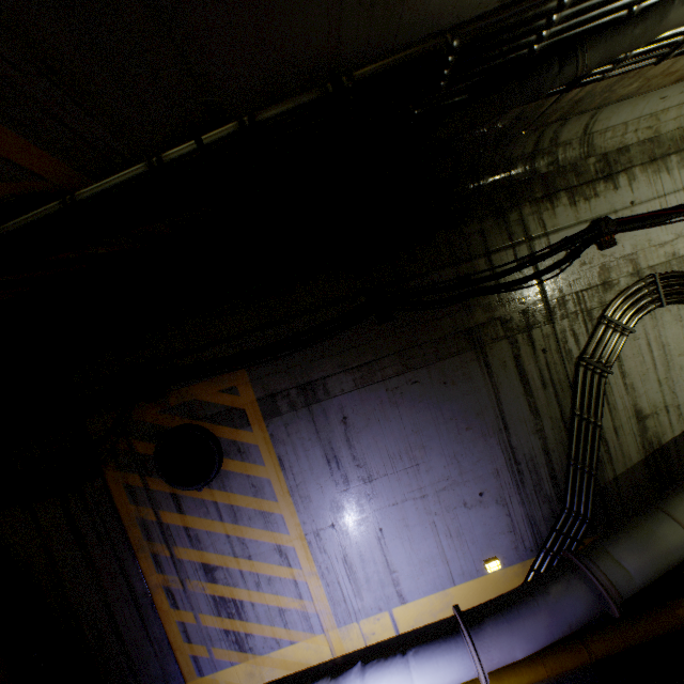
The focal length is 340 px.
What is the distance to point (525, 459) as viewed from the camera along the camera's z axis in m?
4.52

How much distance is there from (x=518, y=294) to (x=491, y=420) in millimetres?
1670

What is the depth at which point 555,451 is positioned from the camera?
4.53 meters

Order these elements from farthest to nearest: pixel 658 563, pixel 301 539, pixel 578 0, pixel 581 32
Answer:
pixel 301 539 > pixel 658 563 > pixel 581 32 > pixel 578 0

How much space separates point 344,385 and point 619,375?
3.64 m

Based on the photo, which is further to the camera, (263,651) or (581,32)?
(263,651)

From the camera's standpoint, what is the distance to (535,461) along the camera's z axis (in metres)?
4.53

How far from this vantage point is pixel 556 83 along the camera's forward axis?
2377mm

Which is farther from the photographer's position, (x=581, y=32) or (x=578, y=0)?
(x=581, y=32)

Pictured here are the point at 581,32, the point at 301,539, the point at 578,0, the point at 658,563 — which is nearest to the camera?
the point at 578,0

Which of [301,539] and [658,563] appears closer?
[658,563]

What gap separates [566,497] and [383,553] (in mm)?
2530

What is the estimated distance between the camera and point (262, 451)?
171 inches

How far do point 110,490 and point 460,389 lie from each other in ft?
15.1

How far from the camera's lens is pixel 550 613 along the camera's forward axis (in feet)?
11.1

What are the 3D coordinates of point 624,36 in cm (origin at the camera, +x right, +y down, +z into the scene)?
(179, -193, 216)

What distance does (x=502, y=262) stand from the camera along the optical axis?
4.36m

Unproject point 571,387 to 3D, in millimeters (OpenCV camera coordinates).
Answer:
(3014, 597, 4496)

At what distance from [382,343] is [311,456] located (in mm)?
1707

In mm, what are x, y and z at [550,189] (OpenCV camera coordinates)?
(2654, -1934, 4344)

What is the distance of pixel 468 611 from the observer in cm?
364

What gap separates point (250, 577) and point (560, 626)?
138 inches

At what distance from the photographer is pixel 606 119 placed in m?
4.14
